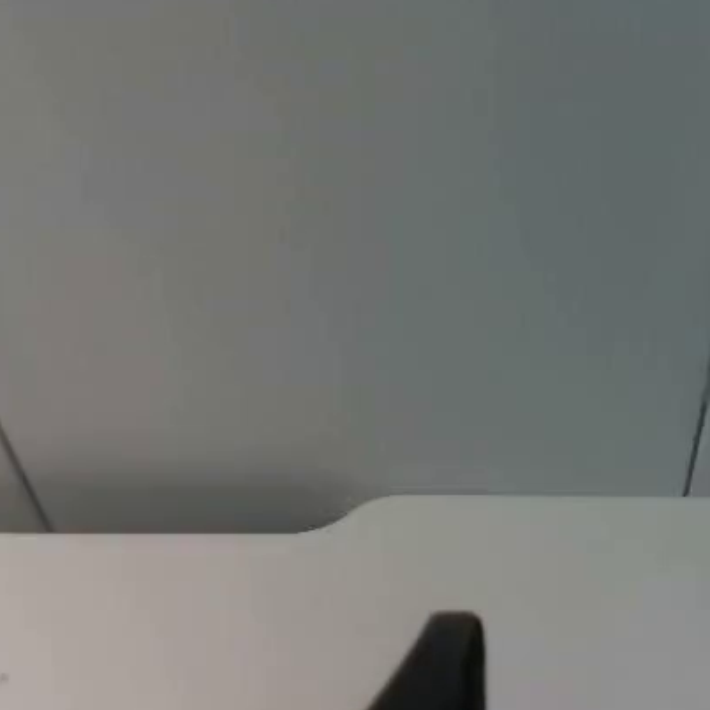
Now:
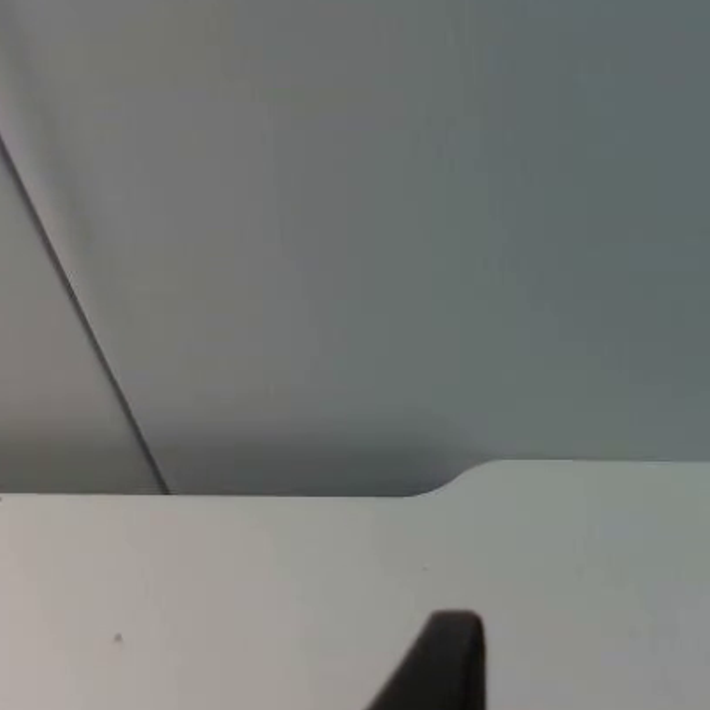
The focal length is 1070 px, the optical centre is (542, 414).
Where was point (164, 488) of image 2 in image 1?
[47, 526]
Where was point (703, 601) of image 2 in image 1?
[588, 632]
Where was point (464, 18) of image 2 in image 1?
[353, 73]
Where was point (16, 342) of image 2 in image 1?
out of view
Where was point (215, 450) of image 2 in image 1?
[102, 486]
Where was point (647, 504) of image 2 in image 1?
[536, 538]
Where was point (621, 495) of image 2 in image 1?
[510, 530]
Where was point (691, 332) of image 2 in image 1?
[577, 372]
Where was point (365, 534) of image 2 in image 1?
[255, 571]
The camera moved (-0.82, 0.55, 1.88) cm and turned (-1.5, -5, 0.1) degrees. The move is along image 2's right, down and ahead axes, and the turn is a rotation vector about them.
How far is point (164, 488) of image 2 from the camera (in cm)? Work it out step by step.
In image 1: (47, 526)
Lens distortion: small
Without the rotation = (47, 526) rotated by (1.5, 5, -0.1) degrees = (157, 495)
Disparity in x = 157 - 164 = -7 px, too small to triangulate
Depth ~ 72.4 cm
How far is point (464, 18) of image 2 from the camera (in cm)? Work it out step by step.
In image 1: (353, 73)
Lens distortion: small
Without the rotation = (353, 73) rotated by (1.5, 5, -0.1) degrees = (446, 46)
Disparity in y = 46 - 18 = 28 px
Pixels from centre = 46 - 414 = -368 px
Depth = (focal length * move down - pixels from centre * move ahead) / disparity = (1070 * 0.55 - (-368) * 1.88) / 28 = (588.5 - (-691.84)) / 28 = 1280.34 / 28 = 45.7 cm
